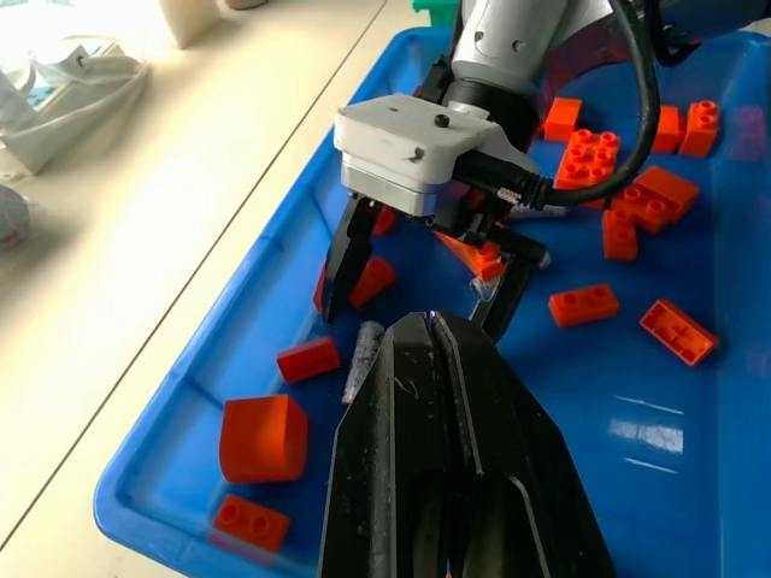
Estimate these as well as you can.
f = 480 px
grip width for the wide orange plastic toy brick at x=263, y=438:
4 cm
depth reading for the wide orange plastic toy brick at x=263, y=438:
20 cm
